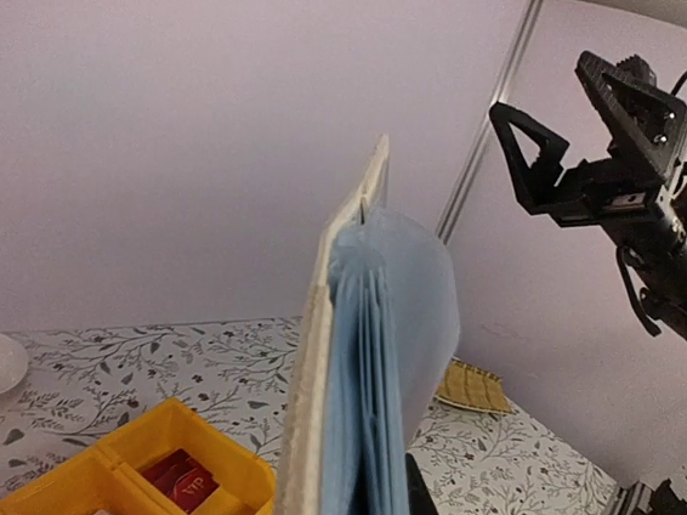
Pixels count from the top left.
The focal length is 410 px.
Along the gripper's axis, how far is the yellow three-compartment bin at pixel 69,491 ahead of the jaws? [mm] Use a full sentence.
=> The remaining forward travel before the fingers are even with the yellow three-compartment bin at pixel 69,491 is 95 millimeters.
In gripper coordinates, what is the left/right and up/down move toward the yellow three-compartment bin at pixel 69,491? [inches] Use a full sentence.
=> The sideways and vertical offset from the gripper's axis to the yellow three-compartment bin at pixel 69,491 is 10.9 inches left and 8.9 inches down.
